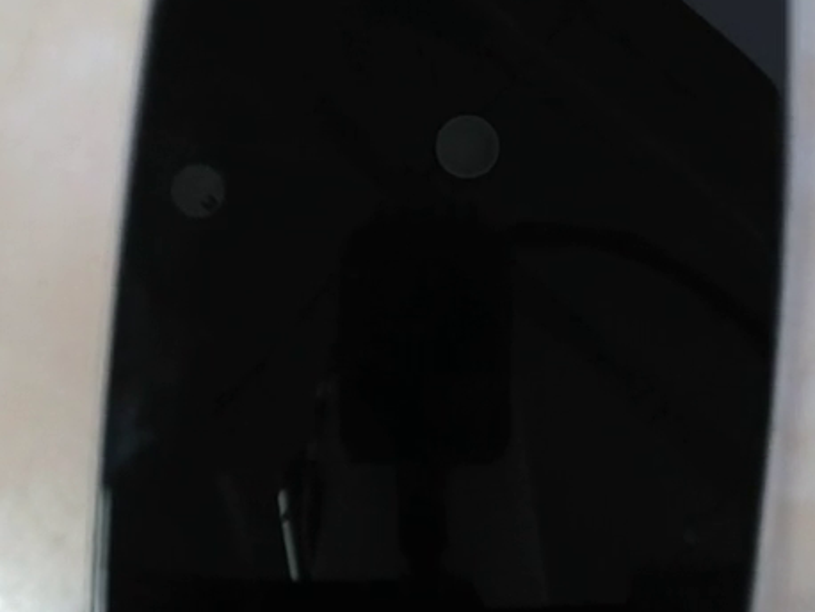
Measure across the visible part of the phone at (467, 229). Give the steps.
True size ≈ 7.6 cm
Opposite edges: (124, 225), (781, 233)
Size in the image = √((781 − 124)² + (233 − 225)²) = 657 px
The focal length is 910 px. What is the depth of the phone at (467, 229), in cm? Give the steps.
Depth = focal length × true size / size in the image = 910 × 7.6 / 657 = 10.5 cm
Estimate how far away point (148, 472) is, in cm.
9.8
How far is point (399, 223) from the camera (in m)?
0.103
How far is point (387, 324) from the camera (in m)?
0.102
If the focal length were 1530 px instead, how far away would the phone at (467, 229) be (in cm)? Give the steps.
Depth = focal length × true size / size in the image = 1530 × 7.6 / 657 = 17.7 cm
